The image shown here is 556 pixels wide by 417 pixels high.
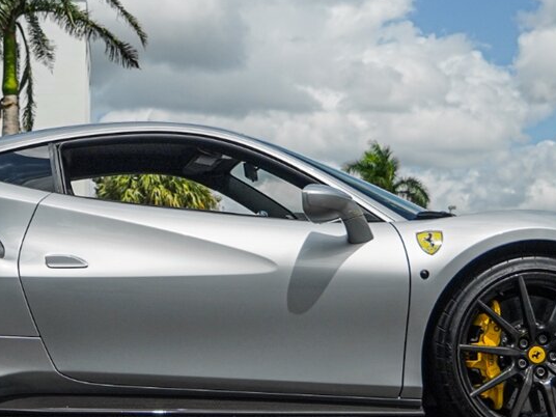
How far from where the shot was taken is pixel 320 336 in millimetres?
4058

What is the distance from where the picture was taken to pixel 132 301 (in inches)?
157

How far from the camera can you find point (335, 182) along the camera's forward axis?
438cm

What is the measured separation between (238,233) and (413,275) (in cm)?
64

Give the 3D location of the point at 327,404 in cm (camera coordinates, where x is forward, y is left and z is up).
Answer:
(407, -17, -69)

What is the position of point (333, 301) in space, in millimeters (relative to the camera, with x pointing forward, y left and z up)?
(4072, -193, -328)

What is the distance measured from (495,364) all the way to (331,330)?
603 millimetres

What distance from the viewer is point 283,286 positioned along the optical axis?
13.3 ft

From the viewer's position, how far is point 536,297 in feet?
13.9

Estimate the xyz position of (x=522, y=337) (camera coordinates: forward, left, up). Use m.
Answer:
(4.16, -0.86, -0.46)

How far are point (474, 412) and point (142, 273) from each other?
4.14 ft

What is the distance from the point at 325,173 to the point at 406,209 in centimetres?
34

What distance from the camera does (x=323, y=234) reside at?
4.16 m

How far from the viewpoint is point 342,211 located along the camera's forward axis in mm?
4095

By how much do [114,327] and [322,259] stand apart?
778mm

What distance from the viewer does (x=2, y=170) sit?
4.25 m

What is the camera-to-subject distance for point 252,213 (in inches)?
170

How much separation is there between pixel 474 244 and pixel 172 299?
111 centimetres
